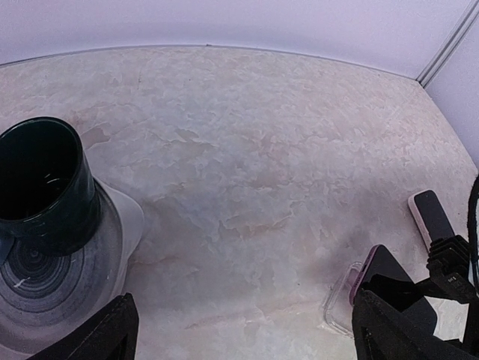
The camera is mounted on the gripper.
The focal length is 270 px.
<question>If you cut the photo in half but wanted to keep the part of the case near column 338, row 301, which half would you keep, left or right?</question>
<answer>right</answer>
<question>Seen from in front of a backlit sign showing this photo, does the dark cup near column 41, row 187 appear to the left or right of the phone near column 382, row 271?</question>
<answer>left</answer>
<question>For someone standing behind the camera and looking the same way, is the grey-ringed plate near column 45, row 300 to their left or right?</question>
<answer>left</answer>
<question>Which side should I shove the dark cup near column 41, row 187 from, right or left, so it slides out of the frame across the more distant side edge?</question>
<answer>left</answer>
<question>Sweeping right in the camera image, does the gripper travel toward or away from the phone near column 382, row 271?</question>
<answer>toward</answer>
